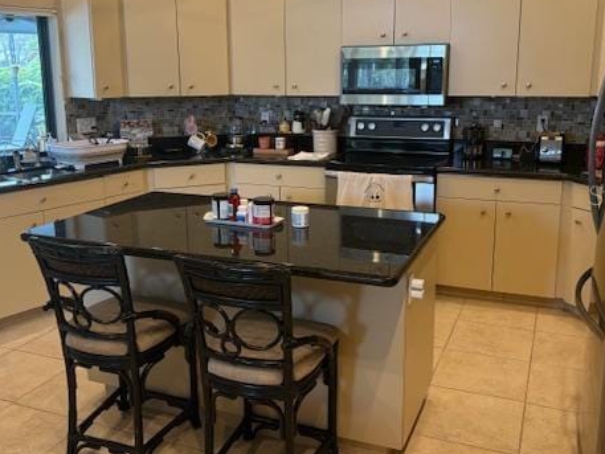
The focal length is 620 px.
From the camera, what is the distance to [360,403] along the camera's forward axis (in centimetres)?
257

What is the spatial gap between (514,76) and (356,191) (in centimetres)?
130

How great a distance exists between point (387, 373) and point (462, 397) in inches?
31.5

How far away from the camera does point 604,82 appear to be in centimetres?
233

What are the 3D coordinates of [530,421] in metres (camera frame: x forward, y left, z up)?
(2.90, -1.03, -0.88)

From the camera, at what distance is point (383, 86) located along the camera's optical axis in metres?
4.43

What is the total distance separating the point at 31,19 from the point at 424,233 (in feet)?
12.1

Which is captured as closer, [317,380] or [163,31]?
[317,380]

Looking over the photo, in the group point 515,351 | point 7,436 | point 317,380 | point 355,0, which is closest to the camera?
point 317,380

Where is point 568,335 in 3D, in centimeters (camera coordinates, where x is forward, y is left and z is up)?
(379, -159, -65)

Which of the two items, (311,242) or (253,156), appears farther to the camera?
(253,156)

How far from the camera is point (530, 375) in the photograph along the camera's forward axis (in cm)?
332

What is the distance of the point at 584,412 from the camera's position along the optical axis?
2.62 metres

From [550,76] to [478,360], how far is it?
6.30ft

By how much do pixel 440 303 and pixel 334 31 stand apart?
2102 mm

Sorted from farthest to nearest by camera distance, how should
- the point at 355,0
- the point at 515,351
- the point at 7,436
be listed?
the point at 355,0, the point at 515,351, the point at 7,436

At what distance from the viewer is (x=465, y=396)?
3.11m

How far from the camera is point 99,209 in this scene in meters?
3.09

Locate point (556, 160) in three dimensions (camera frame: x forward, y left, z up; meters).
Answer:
(4.21, -1.71, 0.45)

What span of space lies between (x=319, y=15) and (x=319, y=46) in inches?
9.0

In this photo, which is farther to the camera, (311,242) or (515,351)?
(515,351)

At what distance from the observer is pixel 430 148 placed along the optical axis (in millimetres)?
4660

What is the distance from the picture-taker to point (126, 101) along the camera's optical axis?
505 centimetres
